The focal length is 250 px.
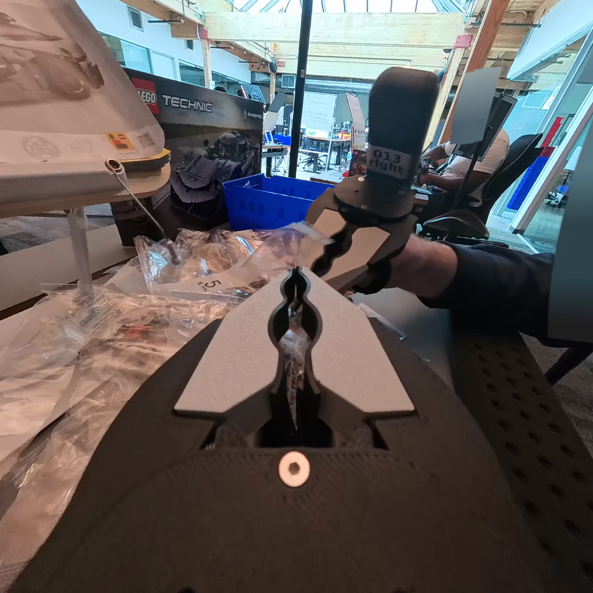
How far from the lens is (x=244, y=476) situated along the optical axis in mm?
48

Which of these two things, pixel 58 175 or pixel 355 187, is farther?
pixel 355 187

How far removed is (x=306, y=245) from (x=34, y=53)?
0.855ft

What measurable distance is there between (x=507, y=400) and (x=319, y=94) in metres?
6.169

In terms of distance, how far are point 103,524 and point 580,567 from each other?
259 millimetres

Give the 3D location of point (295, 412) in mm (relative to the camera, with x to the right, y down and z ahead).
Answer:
(-1, 103, 222)

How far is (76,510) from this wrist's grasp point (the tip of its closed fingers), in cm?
12.6

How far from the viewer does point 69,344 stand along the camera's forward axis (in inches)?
9.48

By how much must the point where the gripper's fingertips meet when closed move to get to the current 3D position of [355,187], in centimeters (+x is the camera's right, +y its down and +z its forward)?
(5.5, -8.7, 8.2)

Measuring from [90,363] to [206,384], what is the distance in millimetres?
237

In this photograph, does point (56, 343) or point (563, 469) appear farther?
point (56, 343)

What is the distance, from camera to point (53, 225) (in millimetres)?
2096

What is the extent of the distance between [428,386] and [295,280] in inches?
3.02

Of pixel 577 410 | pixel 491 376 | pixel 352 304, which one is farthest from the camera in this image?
pixel 577 410

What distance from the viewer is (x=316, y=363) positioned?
3.01 inches

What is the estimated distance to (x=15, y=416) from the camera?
18.8 cm

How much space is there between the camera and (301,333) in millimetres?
284

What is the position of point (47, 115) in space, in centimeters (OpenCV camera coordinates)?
(-18.8, -13.7, 18.8)

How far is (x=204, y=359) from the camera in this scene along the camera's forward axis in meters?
0.078

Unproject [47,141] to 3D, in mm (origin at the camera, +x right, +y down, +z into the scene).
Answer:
(-182, -113, 182)

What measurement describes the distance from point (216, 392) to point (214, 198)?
585 millimetres

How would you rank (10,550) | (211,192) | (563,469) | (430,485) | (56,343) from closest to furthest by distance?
(430,485), (10,550), (563,469), (56,343), (211,192)

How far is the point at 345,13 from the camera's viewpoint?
4.879 m

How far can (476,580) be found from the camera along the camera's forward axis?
3.7 cm

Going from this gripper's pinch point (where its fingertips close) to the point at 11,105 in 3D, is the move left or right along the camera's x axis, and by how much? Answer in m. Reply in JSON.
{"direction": "left", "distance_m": 0.199}

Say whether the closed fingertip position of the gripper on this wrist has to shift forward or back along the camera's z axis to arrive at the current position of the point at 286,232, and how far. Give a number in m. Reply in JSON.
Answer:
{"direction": "forward", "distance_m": 0.065}

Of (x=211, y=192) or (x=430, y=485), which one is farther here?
(x=211, y=192)
